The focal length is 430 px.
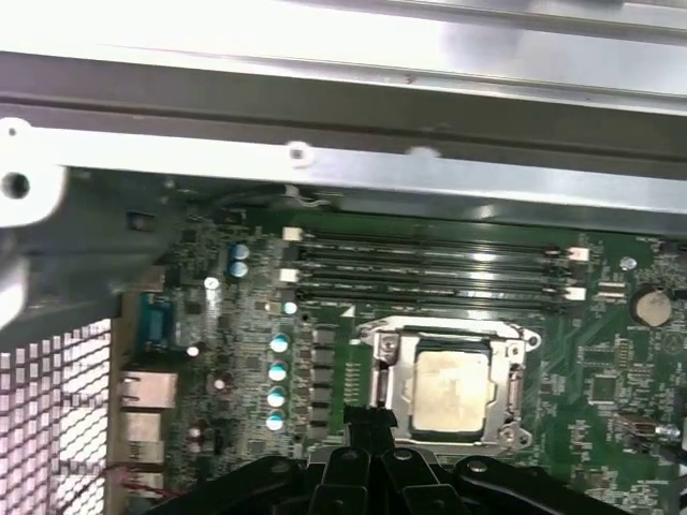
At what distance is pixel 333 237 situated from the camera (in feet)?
0.750

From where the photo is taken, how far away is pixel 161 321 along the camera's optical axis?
0.723ft

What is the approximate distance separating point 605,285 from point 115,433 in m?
0.267

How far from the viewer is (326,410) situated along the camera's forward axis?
0.228 m

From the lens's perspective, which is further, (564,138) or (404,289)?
(404,289)

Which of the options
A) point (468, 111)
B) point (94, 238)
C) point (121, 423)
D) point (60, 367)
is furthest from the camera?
point (121, 423)

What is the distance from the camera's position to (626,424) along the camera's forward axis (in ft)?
0.780

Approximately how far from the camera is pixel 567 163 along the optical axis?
0.266 feet

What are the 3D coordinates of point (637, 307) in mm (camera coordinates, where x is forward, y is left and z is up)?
(237, -166, -25)

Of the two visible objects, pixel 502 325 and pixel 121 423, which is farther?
pixel 502 325

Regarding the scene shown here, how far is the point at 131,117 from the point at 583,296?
0.224 meters

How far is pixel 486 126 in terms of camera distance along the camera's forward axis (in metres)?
0.079

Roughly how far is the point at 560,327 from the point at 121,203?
0.228 m

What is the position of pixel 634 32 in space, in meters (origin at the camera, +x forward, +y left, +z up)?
(0.255, -0.178, 0.140)

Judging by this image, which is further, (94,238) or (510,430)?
(510,430)

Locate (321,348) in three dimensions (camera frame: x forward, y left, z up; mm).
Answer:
(229, 11, -45)

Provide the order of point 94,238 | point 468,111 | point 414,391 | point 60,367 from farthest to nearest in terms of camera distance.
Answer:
point 414,391 > point 60,367 > point 94,238 > point 468,111

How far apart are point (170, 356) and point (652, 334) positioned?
0.882ft

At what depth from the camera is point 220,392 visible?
22.9 cm

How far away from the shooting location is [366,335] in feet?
0.761

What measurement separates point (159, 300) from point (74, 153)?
16.0 centimetres

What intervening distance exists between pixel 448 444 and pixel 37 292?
0.686ft

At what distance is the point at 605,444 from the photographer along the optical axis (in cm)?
24.4
